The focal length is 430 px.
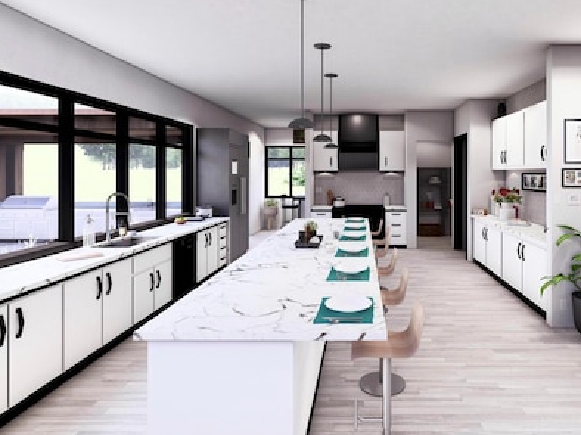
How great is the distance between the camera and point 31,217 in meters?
4.44

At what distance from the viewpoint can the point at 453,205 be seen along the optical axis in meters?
8.22

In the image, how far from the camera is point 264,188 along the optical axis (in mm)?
11917

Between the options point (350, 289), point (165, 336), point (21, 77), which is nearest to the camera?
point (165, 336)

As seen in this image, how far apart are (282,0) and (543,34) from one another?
2.31 meters

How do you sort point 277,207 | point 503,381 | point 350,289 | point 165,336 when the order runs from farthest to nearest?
point 277,207 > point 503,381 > point 350,289 > point 165,336

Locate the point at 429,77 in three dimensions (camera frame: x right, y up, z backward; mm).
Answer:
(1811, 1820, -5290)

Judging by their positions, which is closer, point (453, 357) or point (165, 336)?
point (165, 336)

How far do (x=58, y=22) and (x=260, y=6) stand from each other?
170 cm

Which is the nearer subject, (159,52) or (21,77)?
(21,77)

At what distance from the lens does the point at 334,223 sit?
212 inches

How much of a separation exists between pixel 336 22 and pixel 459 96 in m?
3.78

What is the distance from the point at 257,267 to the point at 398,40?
2.51 m

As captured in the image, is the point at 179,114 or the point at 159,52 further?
the point at 179,114

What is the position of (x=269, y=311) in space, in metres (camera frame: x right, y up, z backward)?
(-0.08, -0.42, -1.97)

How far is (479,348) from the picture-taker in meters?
3.46

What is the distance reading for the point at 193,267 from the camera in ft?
18.8

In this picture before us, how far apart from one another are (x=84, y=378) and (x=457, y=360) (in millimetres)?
2767

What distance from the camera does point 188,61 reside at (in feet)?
16.2

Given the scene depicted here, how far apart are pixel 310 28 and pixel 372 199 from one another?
18.9 feet

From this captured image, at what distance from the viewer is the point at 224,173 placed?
6.89m

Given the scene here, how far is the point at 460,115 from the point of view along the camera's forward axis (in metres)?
7.42

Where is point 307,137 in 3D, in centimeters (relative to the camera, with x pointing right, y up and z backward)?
(38, 163, -875)
